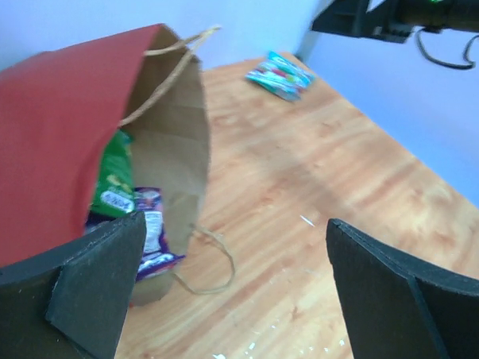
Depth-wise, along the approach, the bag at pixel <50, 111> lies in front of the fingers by 12.9 centimeters.
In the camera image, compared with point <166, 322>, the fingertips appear higher.
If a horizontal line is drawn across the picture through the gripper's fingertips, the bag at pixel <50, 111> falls above it.
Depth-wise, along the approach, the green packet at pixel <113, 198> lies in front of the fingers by 14.7 centimeters.
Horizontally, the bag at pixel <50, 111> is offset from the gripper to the left.
